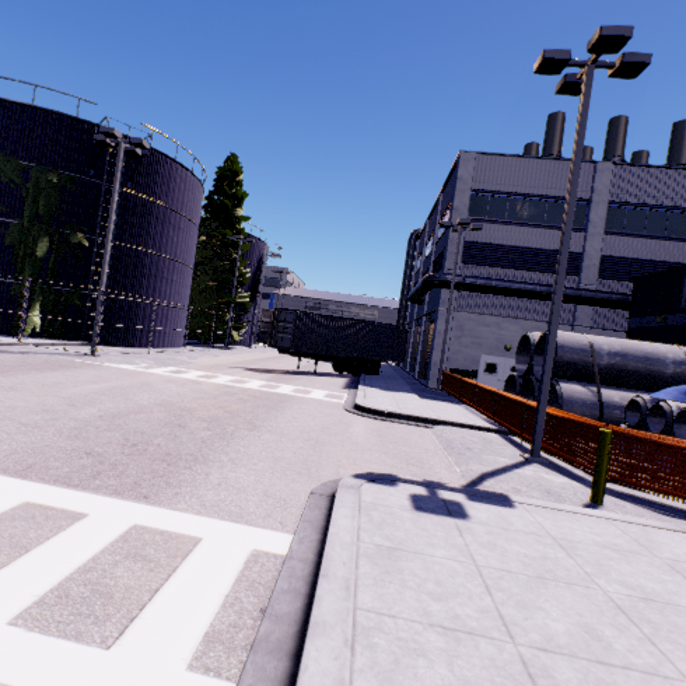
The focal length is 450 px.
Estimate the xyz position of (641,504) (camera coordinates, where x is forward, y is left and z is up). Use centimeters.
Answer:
(906, -558, -305)

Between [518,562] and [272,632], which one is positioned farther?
[518,562]

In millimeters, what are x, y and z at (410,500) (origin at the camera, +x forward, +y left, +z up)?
(6631, -948, -2278)

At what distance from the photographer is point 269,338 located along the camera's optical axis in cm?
2719

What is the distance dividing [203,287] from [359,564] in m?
37.9

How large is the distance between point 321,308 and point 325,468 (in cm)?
6896

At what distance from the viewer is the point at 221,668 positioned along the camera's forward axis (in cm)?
316

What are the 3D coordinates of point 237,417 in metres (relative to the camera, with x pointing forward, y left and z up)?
(11.67, 2.84, -1.98)

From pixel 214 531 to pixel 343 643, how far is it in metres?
2.46

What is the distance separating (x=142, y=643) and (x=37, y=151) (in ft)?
88.1

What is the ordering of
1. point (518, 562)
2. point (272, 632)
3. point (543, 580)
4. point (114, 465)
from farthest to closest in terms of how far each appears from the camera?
point (114, 465) → point (518, 562) → point (543, 580) → point (272, 632)

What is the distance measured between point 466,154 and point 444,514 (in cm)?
2740

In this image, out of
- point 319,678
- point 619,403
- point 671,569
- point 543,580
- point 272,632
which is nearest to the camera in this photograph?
point 319,678

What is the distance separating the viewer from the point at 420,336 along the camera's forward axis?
3693cm

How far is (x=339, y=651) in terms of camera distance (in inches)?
124

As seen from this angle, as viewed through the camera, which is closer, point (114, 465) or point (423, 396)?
point (114, 465)

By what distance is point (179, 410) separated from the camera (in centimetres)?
1141

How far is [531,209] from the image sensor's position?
29.0 metres

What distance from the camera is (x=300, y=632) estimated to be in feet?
11.8

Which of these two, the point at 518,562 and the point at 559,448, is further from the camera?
the point at 559,448

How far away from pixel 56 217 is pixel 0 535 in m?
23.7

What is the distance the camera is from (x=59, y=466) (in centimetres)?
629

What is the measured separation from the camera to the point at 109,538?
15.1 ft
